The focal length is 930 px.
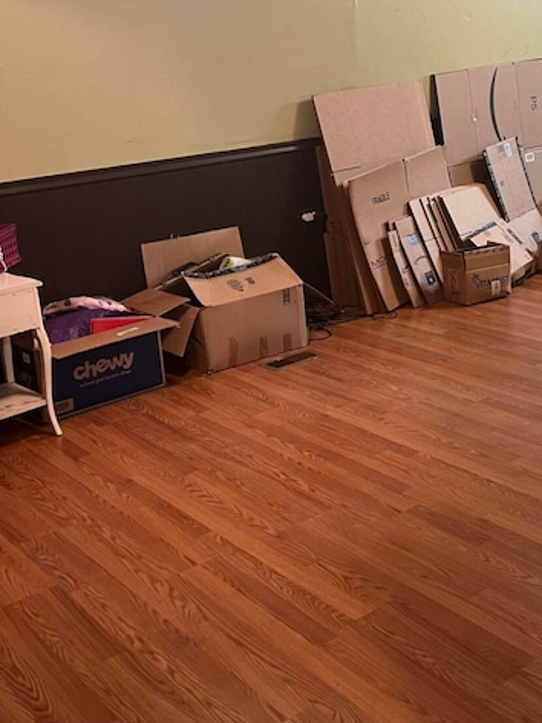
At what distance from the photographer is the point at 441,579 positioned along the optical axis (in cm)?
255

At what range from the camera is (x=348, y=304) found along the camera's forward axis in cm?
509

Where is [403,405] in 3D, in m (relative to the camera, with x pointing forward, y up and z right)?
(3.74, -0.17, 0.54)

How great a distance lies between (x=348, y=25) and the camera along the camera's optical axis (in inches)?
194

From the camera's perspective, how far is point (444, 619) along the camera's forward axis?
239cm

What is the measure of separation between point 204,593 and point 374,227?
2733mm

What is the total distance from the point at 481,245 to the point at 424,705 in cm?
339

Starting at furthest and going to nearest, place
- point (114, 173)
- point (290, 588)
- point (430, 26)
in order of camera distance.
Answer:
1. point (430, 26)
2. point (114, 173)
3. point (290, 588)

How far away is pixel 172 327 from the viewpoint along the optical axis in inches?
163

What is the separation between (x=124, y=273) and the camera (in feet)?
14.6

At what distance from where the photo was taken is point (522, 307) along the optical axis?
15.9 feet

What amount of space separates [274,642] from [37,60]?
2.77 metres

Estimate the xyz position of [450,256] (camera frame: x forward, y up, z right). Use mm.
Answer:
(4932, 566, 971)

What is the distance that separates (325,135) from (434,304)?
1.09 metres

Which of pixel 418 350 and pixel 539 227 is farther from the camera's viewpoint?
pixel 539 227

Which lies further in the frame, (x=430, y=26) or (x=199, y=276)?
(x=430, y=26)

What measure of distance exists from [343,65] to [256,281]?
56.4 inches

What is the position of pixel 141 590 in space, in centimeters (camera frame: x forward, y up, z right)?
(266, -64, -36)

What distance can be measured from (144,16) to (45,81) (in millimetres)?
587

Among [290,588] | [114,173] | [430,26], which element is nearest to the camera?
[290,588]

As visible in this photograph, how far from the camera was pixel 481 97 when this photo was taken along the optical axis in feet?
17.9

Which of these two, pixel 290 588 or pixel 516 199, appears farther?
pixel 516 199

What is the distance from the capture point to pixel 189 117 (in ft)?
14.7
